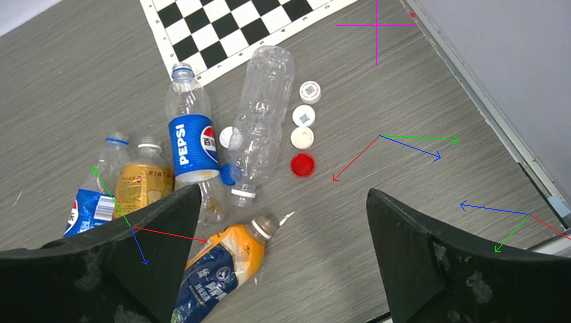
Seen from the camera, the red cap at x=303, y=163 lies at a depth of 386mm.
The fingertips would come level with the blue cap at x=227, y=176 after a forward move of 156mm.
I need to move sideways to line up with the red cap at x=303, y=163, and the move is 24mm right.
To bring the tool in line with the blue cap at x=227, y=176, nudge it left.
